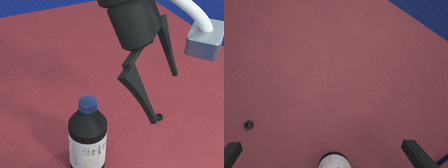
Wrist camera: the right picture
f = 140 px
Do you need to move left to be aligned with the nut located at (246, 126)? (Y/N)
Y.
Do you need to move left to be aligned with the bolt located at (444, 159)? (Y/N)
N.
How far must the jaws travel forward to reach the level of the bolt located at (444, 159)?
4.8in.
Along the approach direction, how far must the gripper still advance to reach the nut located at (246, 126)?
6.5in.
